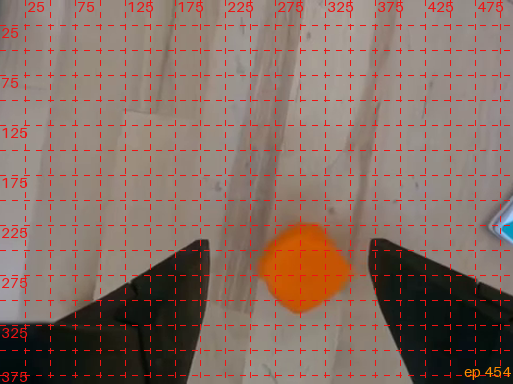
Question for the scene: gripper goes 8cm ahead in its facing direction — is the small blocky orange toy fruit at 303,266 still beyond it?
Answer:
No.
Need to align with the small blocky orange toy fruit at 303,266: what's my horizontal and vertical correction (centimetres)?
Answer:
Right by 1.1cm; down by 2.9cm.
